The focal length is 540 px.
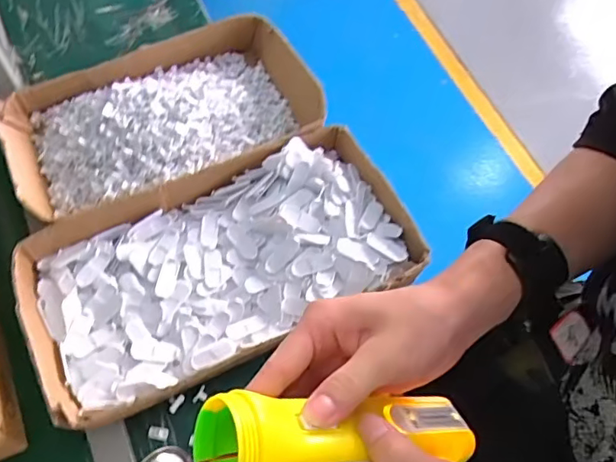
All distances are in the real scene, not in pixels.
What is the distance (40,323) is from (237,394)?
404mm

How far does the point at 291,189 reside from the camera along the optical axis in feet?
2.16

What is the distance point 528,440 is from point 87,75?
65.9cm

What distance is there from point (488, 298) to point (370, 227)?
0.33m

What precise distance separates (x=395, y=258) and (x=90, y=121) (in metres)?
0.42

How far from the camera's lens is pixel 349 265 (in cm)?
61.5

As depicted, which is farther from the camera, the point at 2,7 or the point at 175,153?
the point at 2,7

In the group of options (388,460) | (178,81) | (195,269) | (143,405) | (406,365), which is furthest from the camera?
(178,81)

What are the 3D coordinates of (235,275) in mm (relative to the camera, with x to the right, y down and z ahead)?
(-86, 52, 624)

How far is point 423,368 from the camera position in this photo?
0.955 feet

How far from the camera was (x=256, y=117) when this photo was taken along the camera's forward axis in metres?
0.74

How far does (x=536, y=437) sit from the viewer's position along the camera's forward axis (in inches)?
18.34

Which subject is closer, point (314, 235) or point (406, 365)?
point (406, 365)

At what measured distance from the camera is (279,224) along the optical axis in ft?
2.08

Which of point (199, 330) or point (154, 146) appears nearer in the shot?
point (199, 330)

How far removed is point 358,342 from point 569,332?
0.14 m

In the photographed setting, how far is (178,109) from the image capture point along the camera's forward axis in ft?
2.23

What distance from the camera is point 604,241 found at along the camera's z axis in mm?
368

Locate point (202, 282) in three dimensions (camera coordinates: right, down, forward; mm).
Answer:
(-122, 60, 608)

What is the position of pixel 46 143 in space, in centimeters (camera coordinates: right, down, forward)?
(-34.8, -11.5, 69.7)

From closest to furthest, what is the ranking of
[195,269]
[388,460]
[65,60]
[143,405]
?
1. [388,460]
2. [143,405]
3. [195,269]
4. [65,60]

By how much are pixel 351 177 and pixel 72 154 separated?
13.94 inches

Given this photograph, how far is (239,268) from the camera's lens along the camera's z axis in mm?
627
